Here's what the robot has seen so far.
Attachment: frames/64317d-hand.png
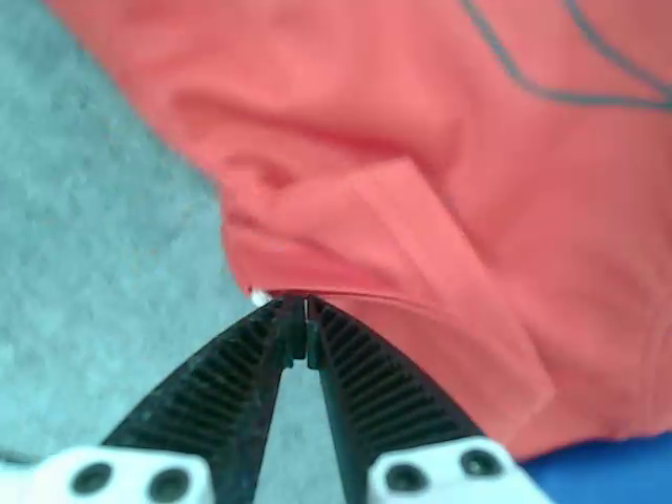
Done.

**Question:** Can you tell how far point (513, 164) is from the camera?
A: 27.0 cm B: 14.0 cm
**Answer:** B

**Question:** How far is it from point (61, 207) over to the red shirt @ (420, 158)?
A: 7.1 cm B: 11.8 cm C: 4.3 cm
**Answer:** B

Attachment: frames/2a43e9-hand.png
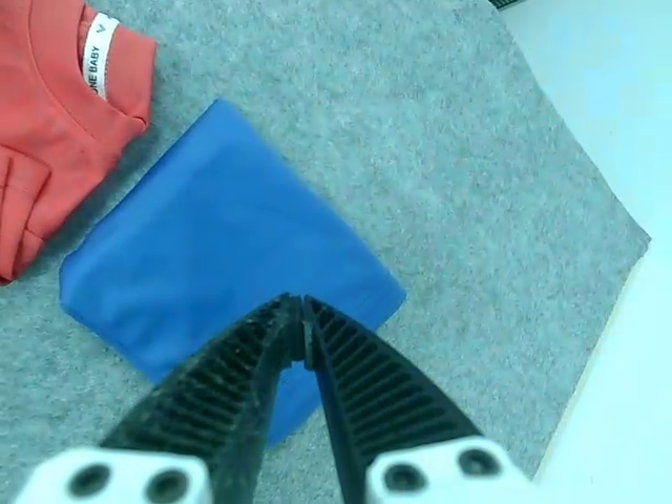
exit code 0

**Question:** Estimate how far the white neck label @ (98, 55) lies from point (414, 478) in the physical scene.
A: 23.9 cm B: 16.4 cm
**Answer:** A

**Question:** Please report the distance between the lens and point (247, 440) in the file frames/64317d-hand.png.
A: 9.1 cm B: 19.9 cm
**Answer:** A

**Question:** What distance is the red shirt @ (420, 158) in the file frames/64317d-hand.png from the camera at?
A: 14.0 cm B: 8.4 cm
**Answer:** A

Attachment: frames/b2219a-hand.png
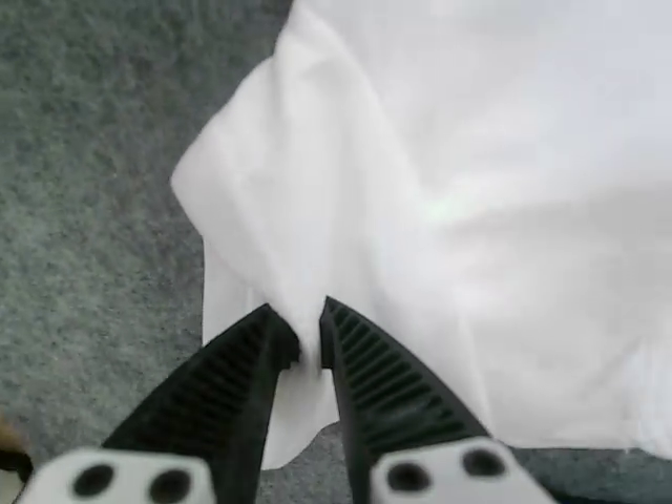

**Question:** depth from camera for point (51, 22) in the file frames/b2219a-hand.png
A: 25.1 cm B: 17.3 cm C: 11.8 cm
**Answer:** C

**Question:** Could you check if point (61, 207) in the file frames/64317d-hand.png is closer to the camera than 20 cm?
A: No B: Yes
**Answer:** B

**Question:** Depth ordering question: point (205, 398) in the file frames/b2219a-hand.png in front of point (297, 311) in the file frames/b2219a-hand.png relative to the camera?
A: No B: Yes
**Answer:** B

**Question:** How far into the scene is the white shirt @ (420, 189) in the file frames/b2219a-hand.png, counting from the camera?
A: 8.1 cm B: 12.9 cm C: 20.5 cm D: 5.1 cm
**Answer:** B

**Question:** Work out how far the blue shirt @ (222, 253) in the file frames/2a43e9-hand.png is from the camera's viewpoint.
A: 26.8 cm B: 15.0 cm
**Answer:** A

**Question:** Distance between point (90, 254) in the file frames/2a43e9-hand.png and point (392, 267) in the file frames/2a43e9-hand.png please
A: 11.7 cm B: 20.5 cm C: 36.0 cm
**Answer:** B

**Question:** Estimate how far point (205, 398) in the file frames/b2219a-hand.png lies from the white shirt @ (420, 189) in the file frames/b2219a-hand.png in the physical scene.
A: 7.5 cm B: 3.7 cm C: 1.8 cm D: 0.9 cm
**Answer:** A

